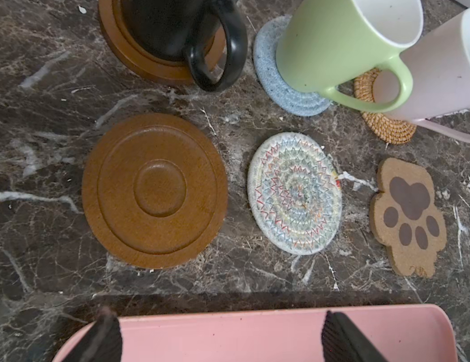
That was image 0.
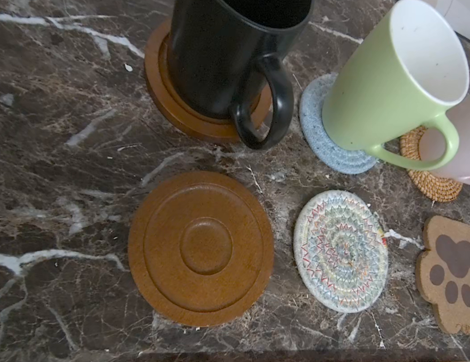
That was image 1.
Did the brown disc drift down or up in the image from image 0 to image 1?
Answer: Down.
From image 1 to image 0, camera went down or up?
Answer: Down.
